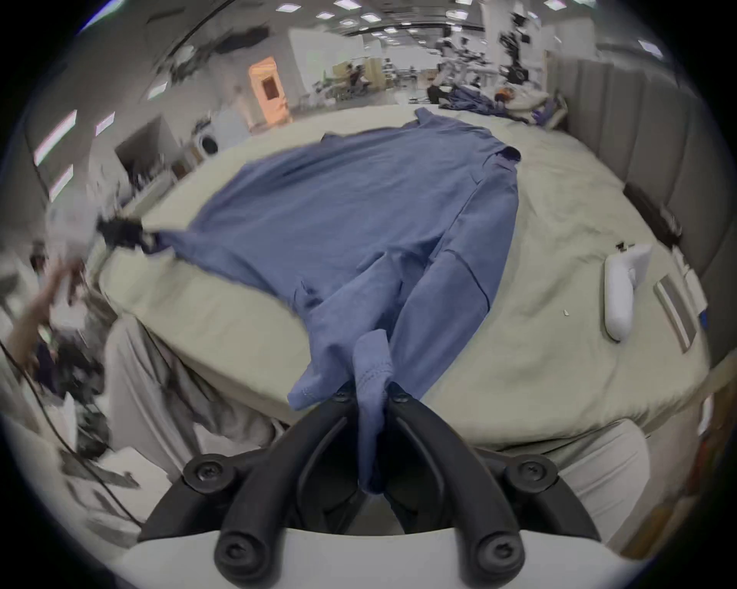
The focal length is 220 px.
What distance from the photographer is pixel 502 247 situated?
6.71 inches

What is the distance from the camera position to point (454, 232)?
0.18 metres

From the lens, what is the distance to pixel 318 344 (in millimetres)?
128

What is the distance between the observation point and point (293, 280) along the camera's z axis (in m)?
0.19

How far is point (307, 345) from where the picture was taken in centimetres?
15.9

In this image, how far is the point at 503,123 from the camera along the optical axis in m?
0.44

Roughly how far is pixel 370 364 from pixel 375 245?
123 millimetres

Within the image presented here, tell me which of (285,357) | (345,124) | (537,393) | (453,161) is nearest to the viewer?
(537,393)

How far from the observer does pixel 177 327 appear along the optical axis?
201mm

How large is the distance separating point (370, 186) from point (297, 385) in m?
0.26

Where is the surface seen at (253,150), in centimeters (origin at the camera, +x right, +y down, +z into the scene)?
(-45.3, -57.4, 66.4)

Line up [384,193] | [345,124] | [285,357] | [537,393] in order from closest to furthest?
[537,393], [285,357], [384,193], [345,124]

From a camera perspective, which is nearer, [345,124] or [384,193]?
[384,193]

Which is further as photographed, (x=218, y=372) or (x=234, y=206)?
(x=234, y=206)

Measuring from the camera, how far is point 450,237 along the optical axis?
0.576 ft

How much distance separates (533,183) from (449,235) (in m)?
0.21

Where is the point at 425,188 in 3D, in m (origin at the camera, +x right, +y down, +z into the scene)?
(0.073, -0.135, 0.250)

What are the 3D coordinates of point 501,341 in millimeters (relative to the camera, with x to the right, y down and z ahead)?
(93, 32, 132)

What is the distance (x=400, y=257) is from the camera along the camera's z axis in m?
0.17

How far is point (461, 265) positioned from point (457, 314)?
1.45 inches

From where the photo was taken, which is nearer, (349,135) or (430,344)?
(430,344)

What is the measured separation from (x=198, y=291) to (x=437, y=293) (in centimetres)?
27.7
